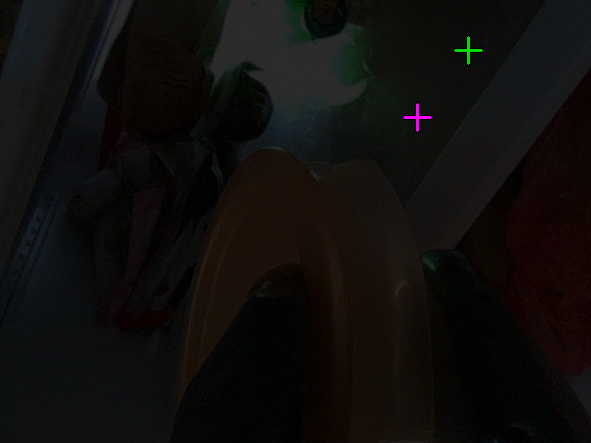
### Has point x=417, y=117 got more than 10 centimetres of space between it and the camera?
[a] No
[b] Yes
[b]

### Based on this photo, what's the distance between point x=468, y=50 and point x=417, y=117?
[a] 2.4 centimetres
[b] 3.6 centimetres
[b]

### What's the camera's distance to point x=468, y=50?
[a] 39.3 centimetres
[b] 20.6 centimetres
[b]

